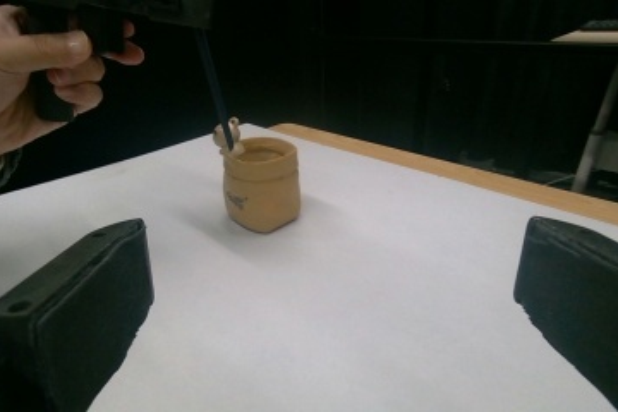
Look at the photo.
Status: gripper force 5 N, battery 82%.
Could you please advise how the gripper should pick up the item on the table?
Gently, by its sides, keeping it upright.
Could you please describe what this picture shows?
A small tan pot shaped like a sack, with a little figure on its rim, stands on a white tabletop between two dark gripper fingers, while a hand holds a dark device above it at the upper left.
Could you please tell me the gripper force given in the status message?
5 N
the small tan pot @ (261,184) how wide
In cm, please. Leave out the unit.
7.4
